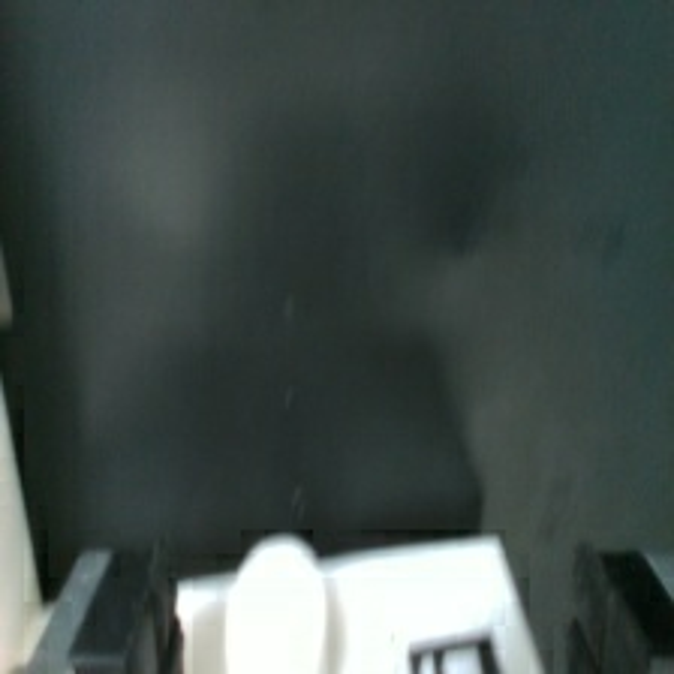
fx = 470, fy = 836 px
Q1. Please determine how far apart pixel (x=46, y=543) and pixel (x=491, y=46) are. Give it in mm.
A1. It's about 118 millimeters.

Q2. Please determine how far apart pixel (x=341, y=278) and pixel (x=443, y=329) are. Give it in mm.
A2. It's about 26 millimeters.

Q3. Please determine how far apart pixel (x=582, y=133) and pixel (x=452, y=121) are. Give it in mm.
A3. It's about 30 millimeters.

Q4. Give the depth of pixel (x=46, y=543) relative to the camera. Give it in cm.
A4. Approximately 11.2 centimeters.

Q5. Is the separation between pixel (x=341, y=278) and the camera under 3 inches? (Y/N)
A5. N

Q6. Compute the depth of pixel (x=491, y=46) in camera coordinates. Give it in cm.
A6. 9.8 centimeters, roughly.

